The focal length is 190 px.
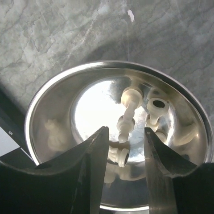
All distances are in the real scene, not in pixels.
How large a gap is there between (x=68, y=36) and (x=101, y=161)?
0.318 feet

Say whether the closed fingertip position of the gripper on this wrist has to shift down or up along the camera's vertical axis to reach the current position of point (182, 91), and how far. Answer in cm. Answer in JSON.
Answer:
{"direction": "up", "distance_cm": 2.7}

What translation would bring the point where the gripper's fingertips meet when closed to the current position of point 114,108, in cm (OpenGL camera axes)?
(-0.7, 1.7, -2.3)

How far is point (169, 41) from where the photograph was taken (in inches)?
5.42

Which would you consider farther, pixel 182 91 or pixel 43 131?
pixel 43 131

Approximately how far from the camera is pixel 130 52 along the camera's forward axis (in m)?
0.147

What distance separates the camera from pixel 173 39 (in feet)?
0.447

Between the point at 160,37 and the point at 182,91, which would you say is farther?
the point at 160,37

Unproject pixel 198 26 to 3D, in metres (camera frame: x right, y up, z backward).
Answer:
(0.064, 0.057, -0.129)

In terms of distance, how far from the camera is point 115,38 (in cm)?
14.5

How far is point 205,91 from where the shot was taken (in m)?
0.150

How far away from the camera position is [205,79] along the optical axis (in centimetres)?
14.5

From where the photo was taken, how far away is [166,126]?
16.6 centimetres

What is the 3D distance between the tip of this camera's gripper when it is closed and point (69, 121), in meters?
0.058

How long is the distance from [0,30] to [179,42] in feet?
0.450

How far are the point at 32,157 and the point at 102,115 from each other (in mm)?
66

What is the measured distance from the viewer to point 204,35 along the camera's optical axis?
0.428 ft

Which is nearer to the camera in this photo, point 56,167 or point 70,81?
point 56,167

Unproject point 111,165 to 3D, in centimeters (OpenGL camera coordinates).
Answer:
(0.5, -5.9, -19.7)

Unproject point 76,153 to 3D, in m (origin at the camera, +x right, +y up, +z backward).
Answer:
(-0.014, -0.022, -0.093)

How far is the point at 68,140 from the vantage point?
0.611ft

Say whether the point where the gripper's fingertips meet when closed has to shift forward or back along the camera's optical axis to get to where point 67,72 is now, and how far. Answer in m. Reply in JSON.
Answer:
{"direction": "back", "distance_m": 0.026}

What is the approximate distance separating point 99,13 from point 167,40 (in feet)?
0.173

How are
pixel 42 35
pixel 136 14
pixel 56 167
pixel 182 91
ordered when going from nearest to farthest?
pixel 56 167, pixel 182 91, pixel 136 14, pixel 42 35

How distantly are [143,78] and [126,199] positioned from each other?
113mm

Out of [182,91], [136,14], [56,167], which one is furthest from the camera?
[136,14]

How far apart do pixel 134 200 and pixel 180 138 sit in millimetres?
73
